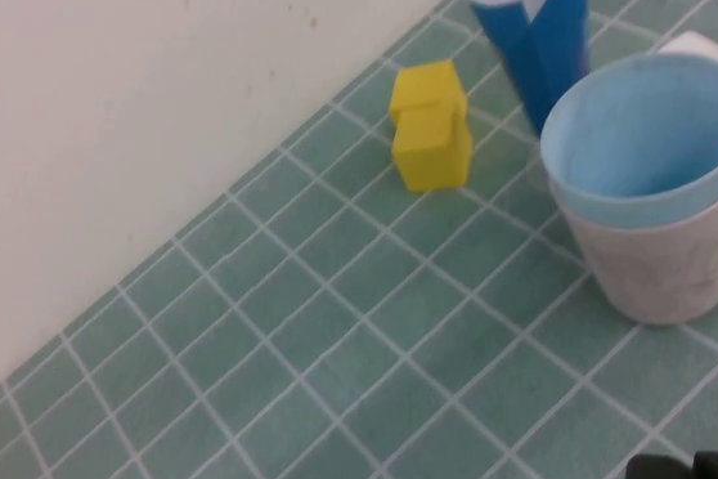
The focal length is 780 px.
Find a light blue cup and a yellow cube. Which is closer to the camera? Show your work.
Light blue cup: at (646, 143), depth ≈ 35.0 cm
Yellow cube: at (431, 143), depth ≈ 45.3 cm
Compare the depths: 35.0 < 45.3
Closer to the camera: light blue cup
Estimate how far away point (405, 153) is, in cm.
46.0
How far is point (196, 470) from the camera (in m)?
0.430
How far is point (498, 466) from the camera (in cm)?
36.3
